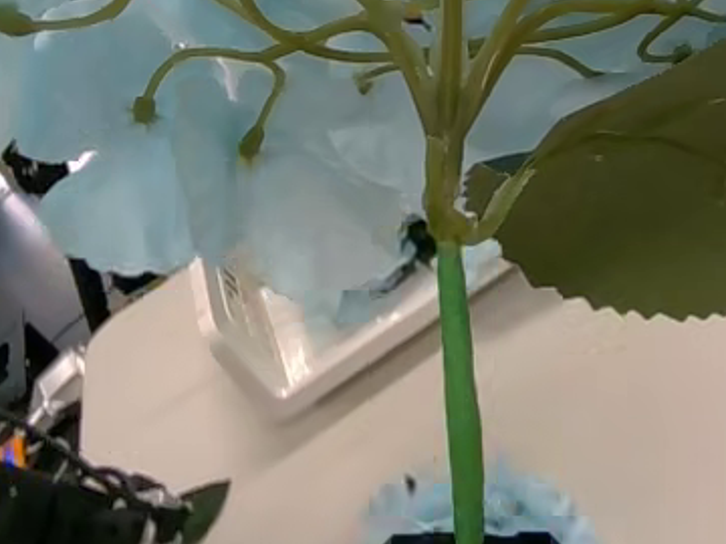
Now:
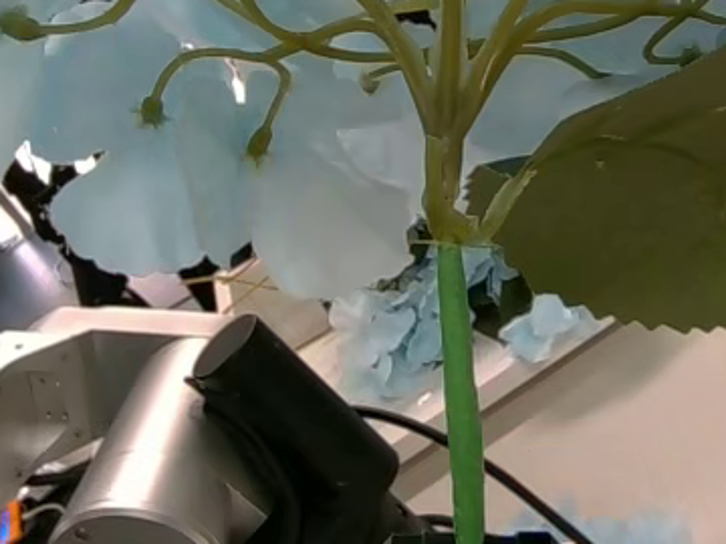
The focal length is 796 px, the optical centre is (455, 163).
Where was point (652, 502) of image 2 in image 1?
[552, 404]
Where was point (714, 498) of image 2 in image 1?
[601, 398]
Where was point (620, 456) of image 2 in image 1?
[530, 367]
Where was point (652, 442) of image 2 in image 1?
[557, 355]
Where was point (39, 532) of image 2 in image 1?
[43, 464]
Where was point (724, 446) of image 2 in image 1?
[614, 356]
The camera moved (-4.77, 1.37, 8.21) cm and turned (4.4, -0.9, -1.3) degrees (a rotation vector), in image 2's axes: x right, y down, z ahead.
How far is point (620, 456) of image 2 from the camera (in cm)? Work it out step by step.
In image 1: (530, 367)
Lens distortion: small
With the camera's turn undone = (530, 367) rotated by (-4.4, 0.9, 1.3) degrees = (539, 436)
Disparity in x = 539 - 620 = -81 px
Pixels from centre = 539 - 455 = 84 px
Depth = (focal length * move right - pixels from centre * move ahead) / disparity = (796 * (-4.77) - 84 * 8.21) / (-81) = (-3796.92 - 689.64) / (-81) = -4486.56 / (-81) = 55.4 cm
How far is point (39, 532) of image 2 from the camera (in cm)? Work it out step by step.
In image 1: (43, 464)
Lens distortion: small
With the camera's turn undone = (43, 464) rotated by (-4.4, 0.9, 1.3) degrees = (38, 524)
Disparity in y = 524 - 532 = -8 px, too small to triangulate
Estimated depth: about 174.8 cm
